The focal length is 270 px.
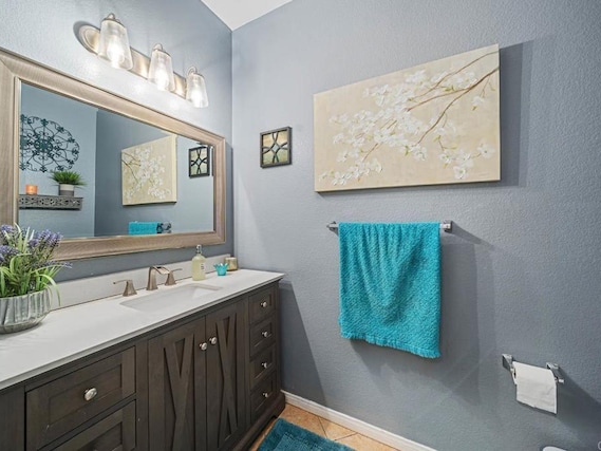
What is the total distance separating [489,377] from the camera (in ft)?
4.04

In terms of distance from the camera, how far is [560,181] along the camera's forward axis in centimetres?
112

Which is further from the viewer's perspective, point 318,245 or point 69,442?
point 318,245

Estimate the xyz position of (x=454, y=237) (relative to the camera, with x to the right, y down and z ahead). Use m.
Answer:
(0.73, 0.06, 1.31)

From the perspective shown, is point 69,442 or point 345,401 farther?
point 345,401

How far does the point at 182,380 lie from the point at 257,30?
212cm

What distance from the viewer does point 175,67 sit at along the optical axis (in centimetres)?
164

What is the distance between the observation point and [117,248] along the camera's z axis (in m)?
1.34

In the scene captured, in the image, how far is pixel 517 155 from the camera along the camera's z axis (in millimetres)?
1186

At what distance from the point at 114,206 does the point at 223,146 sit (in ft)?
2.67

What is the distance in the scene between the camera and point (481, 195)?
1.25m

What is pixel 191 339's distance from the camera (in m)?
1.12

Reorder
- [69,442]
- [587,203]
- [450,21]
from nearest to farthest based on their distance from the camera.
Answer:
1. [69,442]
2. [587,203]
3. [450,21]

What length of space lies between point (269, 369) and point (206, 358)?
0.55 meters

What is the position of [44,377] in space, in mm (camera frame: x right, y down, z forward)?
(-695, 414, 749)

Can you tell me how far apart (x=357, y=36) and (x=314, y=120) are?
503 mm

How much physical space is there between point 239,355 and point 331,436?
71 centimetres

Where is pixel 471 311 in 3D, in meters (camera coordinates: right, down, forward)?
(0.79, 0.40, 1.27)

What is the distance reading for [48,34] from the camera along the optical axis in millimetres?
1131

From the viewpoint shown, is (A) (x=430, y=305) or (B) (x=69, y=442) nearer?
(B) (x=69, y=442)

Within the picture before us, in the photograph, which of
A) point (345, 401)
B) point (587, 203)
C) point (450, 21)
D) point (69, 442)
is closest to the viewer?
point (69, 442)

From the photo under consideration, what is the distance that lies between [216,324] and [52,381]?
1.86 ft

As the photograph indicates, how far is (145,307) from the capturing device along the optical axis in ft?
4.28
